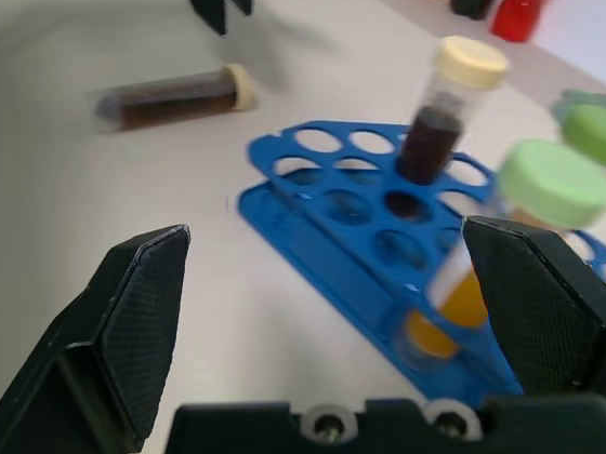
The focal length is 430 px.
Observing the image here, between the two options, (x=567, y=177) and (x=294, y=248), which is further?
(x=294, y=248)

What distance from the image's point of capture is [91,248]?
217 millimetres

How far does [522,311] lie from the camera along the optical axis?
3.13 inches

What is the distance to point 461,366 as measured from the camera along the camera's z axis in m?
0.192

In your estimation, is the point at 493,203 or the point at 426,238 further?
the point at 426,238

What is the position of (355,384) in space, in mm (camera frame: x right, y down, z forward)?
(24, 73, 197)

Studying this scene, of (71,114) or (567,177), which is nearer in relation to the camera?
(567,177)

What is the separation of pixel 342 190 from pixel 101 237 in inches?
5.11

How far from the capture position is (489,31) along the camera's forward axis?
0.657 meters

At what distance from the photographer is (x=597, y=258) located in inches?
9.35

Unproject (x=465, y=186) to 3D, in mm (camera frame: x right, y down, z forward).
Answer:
(96, -24, 255)

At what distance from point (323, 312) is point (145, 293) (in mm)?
156

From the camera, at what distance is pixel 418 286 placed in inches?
7.43

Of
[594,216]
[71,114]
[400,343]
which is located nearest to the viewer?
[594,216]

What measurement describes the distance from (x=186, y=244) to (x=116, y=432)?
4.6 cm

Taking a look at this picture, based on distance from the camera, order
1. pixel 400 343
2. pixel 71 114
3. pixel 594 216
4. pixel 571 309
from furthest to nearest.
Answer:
pixel 71 114
pixel 400 343
pixel 594 216
pixel 571 309

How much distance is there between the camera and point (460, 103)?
21.2 cm

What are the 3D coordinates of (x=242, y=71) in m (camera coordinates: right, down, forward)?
(-0.046, -0.119, 0.328)

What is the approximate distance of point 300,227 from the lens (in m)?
0.224

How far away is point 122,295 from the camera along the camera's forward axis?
0.066 meters

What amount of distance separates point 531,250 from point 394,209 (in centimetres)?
15.9

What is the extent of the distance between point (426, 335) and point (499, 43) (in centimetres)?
58.5

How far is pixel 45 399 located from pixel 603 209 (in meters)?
0.153
